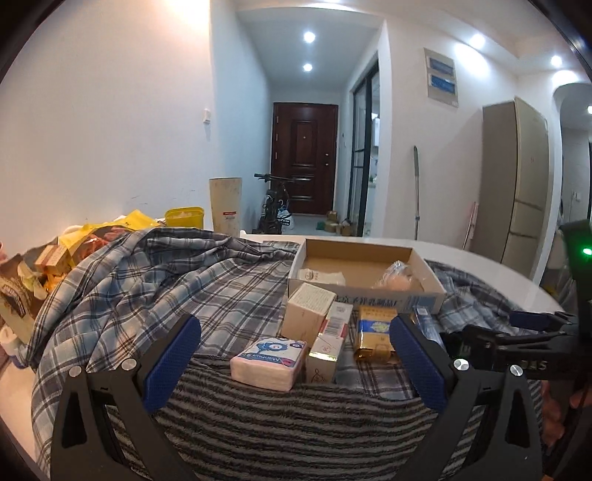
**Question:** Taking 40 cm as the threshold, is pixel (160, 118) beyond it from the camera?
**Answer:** yep

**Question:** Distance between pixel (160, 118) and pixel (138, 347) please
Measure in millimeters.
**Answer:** 959

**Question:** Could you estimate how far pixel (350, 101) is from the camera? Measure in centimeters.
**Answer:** 281.8

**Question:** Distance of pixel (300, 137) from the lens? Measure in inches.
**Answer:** 149.8

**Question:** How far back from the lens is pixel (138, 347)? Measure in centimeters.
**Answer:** 18.7

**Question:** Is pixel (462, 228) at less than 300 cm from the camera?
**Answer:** yep

